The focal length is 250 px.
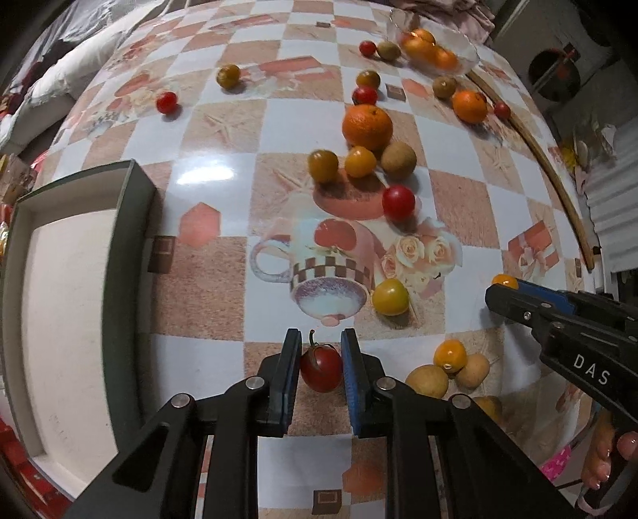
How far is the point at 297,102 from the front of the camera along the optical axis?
0.171 m

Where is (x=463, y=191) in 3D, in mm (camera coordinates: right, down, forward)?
(118, -68, 174)

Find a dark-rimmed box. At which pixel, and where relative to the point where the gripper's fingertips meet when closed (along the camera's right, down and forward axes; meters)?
(132, 255), offset (-0.120, -0.046, -0.008)

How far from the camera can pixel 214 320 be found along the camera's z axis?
0.448 feet

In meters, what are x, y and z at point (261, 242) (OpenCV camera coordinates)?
(-0.037, -0.019, 0.148)

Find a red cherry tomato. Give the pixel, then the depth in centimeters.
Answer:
(321, 368), 10.8 centimeters

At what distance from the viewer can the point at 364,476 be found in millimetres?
127

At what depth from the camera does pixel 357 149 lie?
5.83 inches

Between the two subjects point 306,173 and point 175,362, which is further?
point 306,173

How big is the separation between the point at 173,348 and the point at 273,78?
9.38 inches

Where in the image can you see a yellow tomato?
[390, 296]

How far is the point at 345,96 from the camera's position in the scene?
0.178 meters

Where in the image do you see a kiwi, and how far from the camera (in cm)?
(398, 160), 14.7 cm

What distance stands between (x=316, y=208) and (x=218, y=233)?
0.065 m

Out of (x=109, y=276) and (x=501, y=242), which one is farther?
(x=501, y=242)

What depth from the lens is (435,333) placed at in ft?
0.494

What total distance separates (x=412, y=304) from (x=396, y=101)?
187 mm

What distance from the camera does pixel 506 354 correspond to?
0.155 m

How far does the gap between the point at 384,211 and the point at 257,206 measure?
3.24 inches

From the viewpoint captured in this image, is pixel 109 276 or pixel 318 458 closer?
pixel 109 276

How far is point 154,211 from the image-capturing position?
0.467 ft
